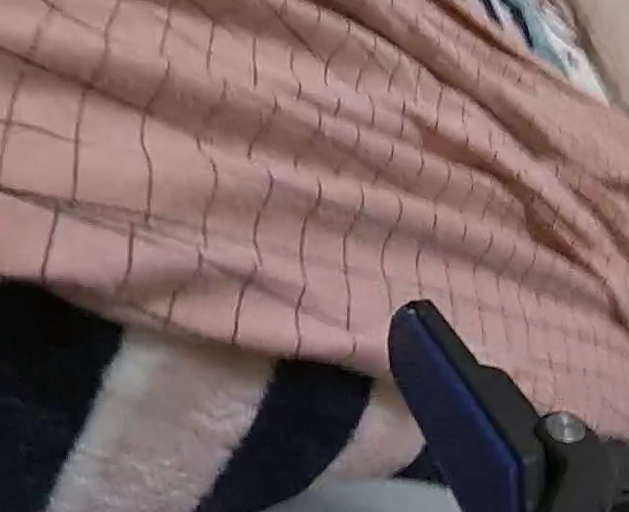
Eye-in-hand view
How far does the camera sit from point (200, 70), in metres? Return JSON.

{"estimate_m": 0.160}

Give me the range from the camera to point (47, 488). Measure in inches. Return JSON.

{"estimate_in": 4.7}

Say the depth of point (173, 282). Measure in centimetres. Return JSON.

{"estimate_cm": 13.2}

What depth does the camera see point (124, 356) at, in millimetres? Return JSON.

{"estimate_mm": 125}

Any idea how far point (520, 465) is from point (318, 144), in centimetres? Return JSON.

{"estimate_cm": 12.4}

